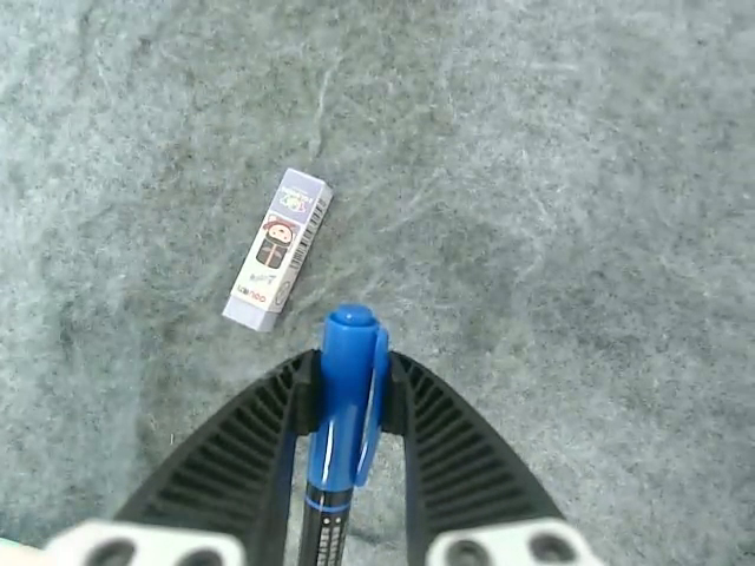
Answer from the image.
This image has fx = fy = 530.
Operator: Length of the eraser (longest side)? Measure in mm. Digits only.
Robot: 60
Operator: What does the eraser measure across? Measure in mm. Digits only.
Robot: 20
